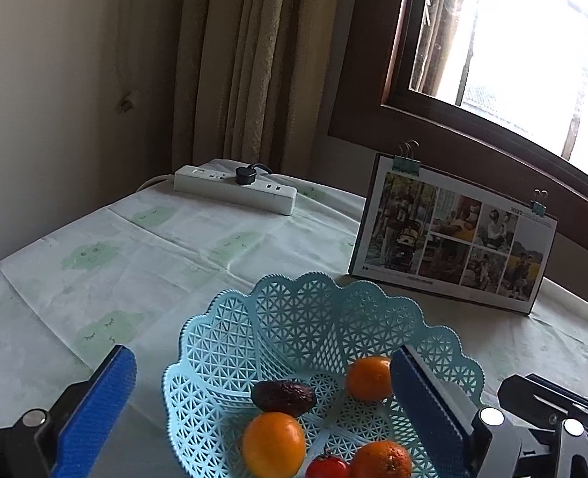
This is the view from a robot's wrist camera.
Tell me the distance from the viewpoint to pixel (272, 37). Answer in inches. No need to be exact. 24 in.
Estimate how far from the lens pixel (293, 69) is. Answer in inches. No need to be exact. 27 in.
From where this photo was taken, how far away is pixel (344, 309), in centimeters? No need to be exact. 27 cm.
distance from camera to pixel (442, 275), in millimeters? 378 mm.
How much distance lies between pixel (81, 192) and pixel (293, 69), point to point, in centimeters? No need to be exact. 56 cm.
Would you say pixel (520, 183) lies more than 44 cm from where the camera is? Yes.
